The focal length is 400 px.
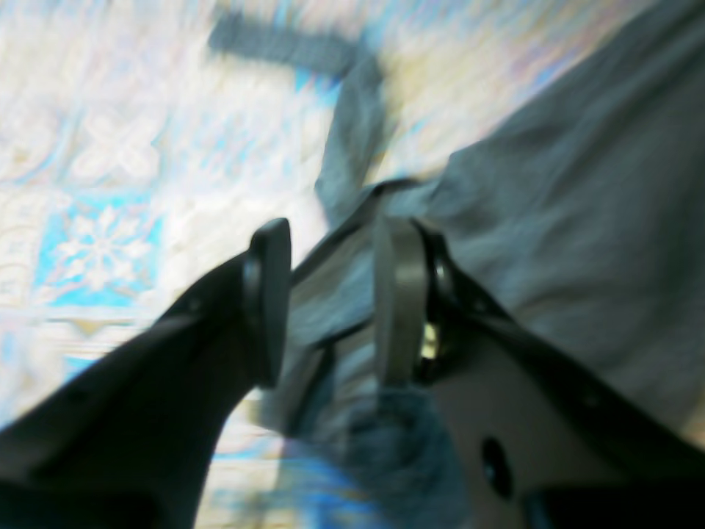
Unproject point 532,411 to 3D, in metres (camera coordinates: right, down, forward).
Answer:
(0.029, 0.023, 0.064)

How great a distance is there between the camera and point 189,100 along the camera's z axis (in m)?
0.33

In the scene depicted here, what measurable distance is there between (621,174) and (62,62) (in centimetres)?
46.4

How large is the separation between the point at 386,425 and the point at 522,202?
171 mm

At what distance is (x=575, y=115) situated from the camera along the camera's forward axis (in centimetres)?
30.9

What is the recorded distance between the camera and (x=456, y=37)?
0.36 m

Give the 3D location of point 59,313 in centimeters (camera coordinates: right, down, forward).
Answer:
(-19.8, 3.3, 26.4)

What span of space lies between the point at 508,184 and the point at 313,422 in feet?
0.67

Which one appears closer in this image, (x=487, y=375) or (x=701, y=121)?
(x=487, y=375)

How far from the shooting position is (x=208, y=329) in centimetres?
7.9

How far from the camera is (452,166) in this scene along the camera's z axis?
0.30m

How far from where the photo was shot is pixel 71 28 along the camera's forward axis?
0.36 metres

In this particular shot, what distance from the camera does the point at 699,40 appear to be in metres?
0.32

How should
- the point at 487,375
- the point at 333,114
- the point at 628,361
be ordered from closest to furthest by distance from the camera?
1. the point at 487,375
2. the point at 628,361
3. the point at 333,114

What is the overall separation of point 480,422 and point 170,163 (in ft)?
1.00

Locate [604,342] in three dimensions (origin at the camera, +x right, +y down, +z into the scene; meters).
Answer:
(0.154, 0.048, 0.246)

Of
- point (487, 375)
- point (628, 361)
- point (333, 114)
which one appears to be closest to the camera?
point (487, 375)

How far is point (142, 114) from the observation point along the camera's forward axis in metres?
0.33

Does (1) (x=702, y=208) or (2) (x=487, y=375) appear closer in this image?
(2) (x=487, y=375)

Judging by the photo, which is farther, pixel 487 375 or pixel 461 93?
pixel 461 93

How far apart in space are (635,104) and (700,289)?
0.14 metres

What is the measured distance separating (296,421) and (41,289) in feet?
0.66

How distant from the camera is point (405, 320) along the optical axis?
9.1cm
